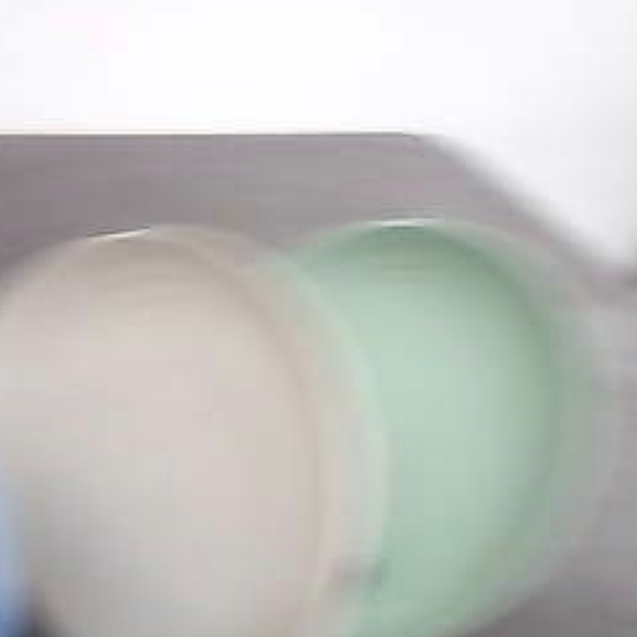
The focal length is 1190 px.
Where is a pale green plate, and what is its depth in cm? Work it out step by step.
Location: (483, 388)
Endpoints: (435, 221), (483, 623)
Size in pixels = √((483 - 435)² + (623 - 221)²) = 405 px
Physical size ≈ 18.8 cm
Distance from the camera = focal length × physical size / size in pixels = 1190 × 18.8 / 405 = 55.2 cm
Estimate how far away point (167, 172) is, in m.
0.90
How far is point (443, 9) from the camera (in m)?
1.12
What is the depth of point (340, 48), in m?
1.05
